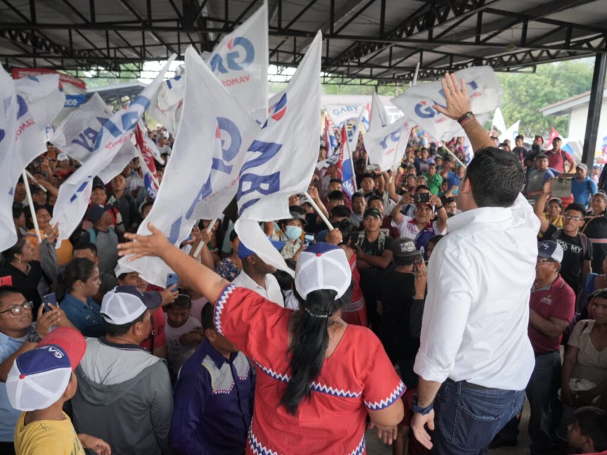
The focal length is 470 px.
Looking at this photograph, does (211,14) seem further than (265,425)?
Yes

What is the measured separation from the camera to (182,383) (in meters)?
2.22

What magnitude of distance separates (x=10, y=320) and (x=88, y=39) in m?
16.8

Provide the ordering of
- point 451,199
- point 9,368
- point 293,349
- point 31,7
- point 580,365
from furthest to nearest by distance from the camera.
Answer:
1. point 31,7
2. point 451,199
3. point 580,365
4. point 9,368
5. point 293,349

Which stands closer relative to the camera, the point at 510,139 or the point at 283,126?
the point at 283,126

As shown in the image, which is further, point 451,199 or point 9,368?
point 451,199

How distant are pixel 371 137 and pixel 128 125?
169 inches

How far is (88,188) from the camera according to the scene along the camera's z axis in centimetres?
354

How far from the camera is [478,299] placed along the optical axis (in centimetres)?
180

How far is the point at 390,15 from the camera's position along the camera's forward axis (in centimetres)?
1101

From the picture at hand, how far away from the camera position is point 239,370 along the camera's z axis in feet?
7.79

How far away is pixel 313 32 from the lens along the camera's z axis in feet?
38.2

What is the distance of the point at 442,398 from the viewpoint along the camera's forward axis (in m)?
2.02

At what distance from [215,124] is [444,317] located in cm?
184

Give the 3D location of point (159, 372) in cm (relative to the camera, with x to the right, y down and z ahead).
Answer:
(-74, 75, 241)

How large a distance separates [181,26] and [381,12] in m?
4.26

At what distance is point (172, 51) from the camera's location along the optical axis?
19578 mm

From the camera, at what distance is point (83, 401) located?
2.37 meters

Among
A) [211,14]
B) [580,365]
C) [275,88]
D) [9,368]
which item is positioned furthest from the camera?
[275,88]

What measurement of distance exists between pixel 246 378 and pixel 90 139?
3944 mm

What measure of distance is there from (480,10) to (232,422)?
833 cm

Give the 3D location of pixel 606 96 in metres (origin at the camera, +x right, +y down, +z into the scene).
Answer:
(12.87, -5.55, 19.86)

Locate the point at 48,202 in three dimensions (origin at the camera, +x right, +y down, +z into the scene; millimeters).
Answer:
(-3530, -348, 6473)
